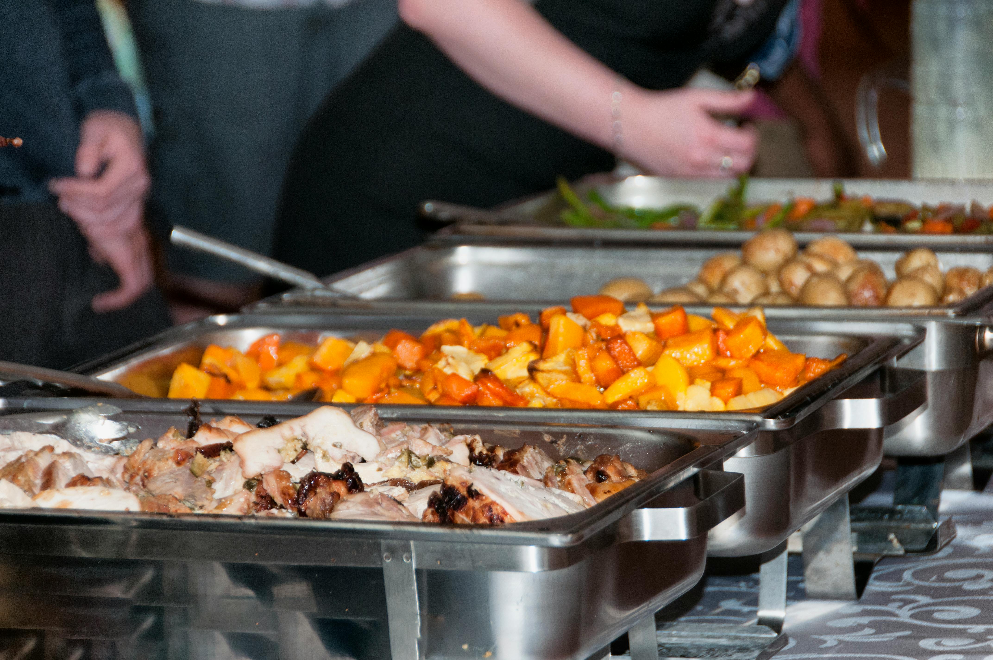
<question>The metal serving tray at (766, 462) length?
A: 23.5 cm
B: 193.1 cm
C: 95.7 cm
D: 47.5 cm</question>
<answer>D</answer>
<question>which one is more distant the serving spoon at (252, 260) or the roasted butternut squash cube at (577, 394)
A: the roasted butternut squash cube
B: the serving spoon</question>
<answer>B</answer>
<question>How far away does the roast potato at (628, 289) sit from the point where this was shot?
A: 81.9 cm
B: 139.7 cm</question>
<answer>B</answer>
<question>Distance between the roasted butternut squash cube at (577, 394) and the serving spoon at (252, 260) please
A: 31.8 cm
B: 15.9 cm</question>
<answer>A</answer>
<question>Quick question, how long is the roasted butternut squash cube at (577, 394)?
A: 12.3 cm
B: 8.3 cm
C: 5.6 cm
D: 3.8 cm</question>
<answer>D</answer>
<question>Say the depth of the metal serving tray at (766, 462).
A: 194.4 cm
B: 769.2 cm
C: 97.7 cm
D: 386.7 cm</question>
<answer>C</answer>
